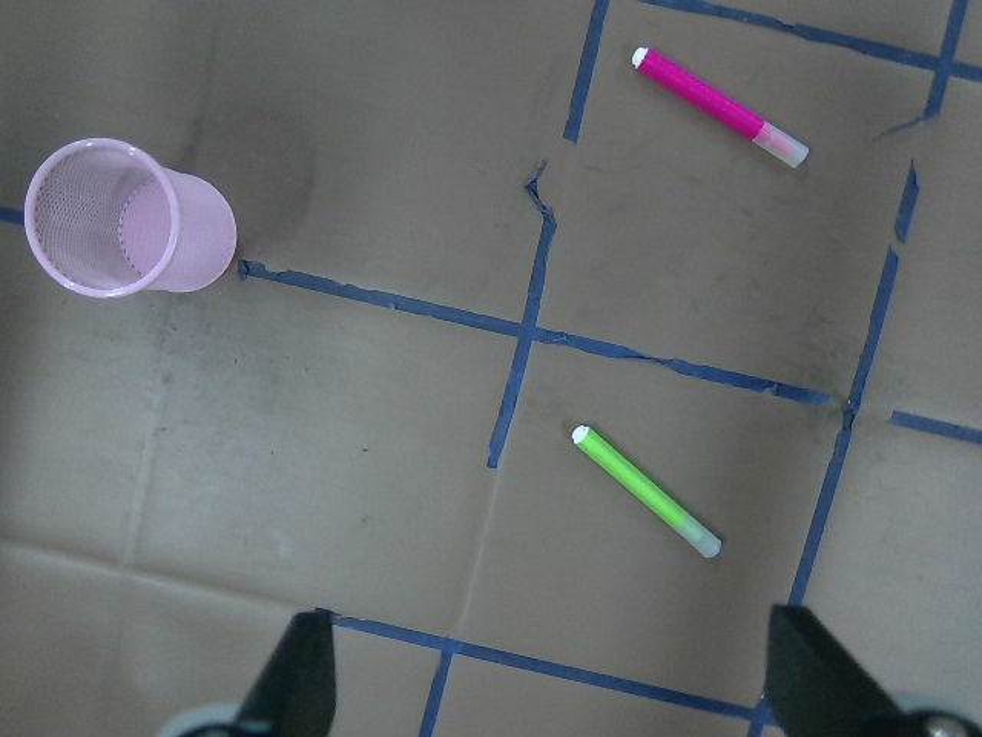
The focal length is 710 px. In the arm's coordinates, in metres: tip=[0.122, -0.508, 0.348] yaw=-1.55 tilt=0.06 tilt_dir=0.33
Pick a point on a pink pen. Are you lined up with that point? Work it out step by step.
Pink pen: at (649, 62)
Spot straight below the gripper: (521, 430)
Gap right in the image ≈ 0.088 m
Gap up in the image ≈ 0.248 m
Image right, in the arm's axes = (cos(yaw), sin(yaw)) = (cos(-1.55), sin(-1.55)) = (0.021, -1.000)
Image up, in the arm's axes = (-sin(yaw), cos(yaw)) = (1.000, 0.021)
Move = gap right × image right + gap up × image up = 0.088 × (0.021, -1.000) + 0.248 × (1.000, 0.021) = (0.250, -0.083) m
Goal = tip + move = (0.122, -0.508) + (0.250, -0.083) = (0.372, -0.591) m
Distance to move = √(0.250² + (-0.083)²) = 0.263 m
Lined up (within 0.02 m)? 0.263 ≥ 0.02, so no
